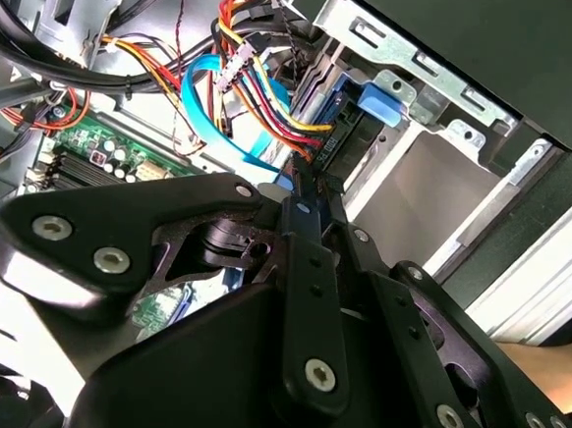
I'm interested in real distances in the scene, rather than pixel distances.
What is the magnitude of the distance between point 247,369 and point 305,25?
0.218m

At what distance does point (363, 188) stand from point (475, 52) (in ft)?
0.221

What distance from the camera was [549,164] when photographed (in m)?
0.145

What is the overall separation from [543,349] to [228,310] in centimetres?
46.0

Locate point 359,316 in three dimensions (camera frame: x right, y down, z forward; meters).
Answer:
(0.017, 0.024, 0.092)

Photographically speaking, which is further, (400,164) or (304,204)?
(400,164)

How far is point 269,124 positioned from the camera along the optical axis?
15.4 cm

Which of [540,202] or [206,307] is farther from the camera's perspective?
[540,202]

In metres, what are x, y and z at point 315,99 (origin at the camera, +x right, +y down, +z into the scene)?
(0.012, -0.047, 0.159)

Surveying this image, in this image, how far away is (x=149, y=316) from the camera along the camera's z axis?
1.255ft

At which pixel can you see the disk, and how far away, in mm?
(355,126), 158 mm

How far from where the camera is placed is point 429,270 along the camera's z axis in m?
0.171

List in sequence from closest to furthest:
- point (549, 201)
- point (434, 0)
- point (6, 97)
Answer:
point (434, 0)
point (549, 201)
point (6, 97)

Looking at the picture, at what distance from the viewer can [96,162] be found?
0.303 meters

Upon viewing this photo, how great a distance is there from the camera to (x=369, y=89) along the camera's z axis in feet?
0.484

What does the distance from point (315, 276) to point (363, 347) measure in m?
0.018

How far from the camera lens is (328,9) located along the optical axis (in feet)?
0.412

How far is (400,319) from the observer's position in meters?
0.086
